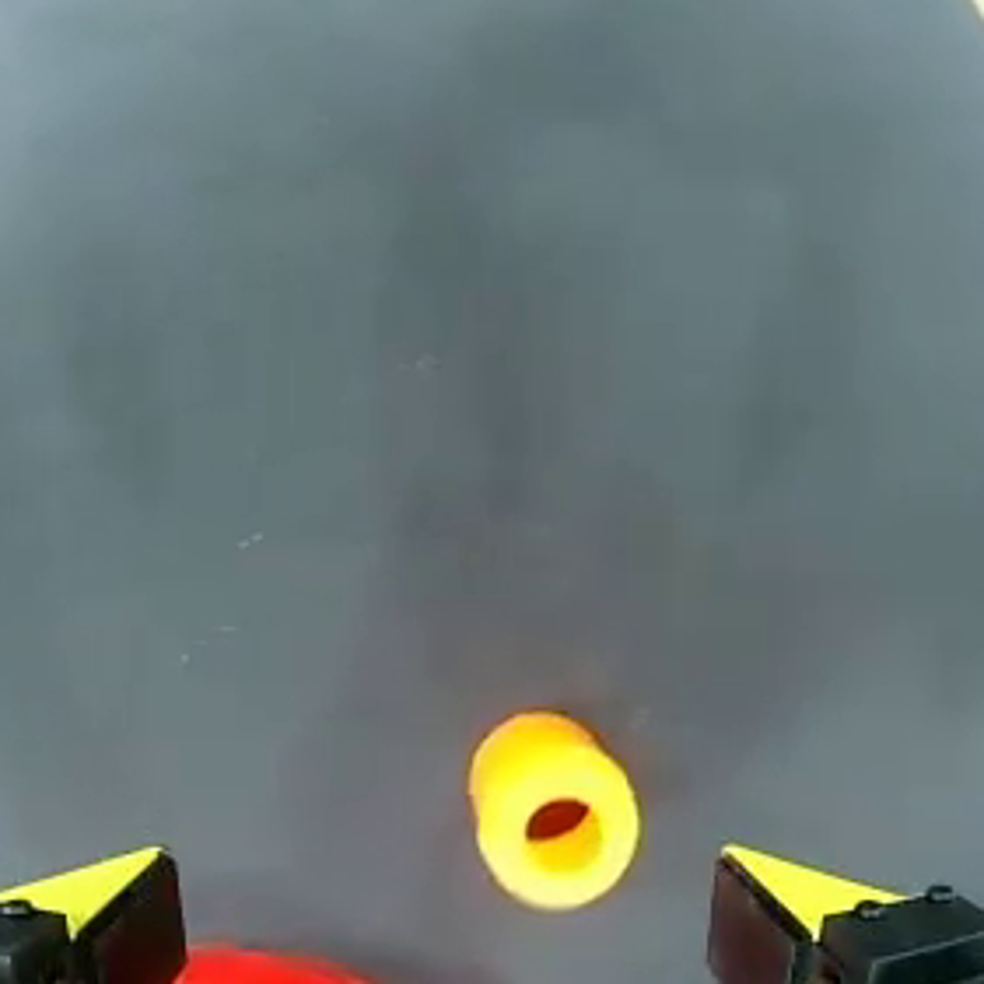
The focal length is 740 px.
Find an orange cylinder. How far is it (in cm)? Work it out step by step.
Position in the image: (551, 793)
Endpoints: (490, 871), (609, 753)
Apparent size = sqrt((609 - 490)**2 + (871 - 753)**2) = 168 px
True size ~ 2.8 cm
Depth = focal length * true size / apparent size = 740 * 2.8 / 168 = 12.3 cm
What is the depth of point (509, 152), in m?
0.183
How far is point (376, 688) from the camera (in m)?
0.172
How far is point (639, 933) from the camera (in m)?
0.164
